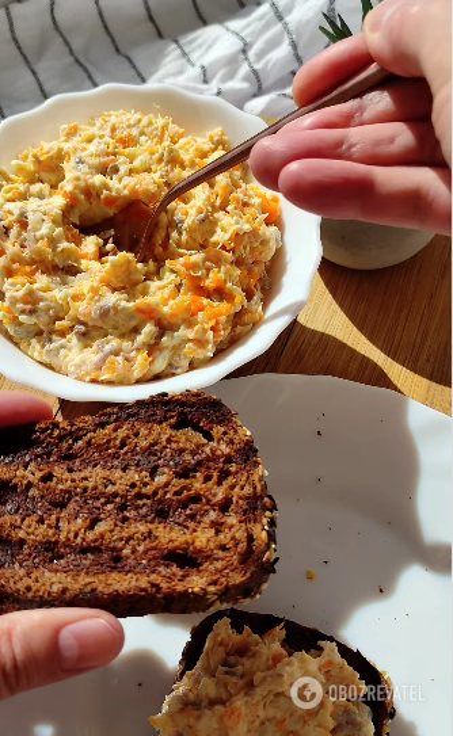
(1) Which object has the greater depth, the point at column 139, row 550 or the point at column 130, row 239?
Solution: the point at column 130, row 239
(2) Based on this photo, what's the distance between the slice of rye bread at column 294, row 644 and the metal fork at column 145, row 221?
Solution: 18.9 cm
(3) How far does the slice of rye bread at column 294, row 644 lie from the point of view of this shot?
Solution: 35.7 cm
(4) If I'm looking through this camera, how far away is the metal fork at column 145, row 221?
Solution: 40.9 cm
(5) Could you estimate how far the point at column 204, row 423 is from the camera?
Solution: 35.6 cm
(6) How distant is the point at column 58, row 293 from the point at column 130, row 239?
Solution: 4.7 cm
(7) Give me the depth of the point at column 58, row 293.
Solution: 38.2 cm
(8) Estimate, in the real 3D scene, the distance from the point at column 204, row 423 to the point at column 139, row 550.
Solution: 5.4 cm
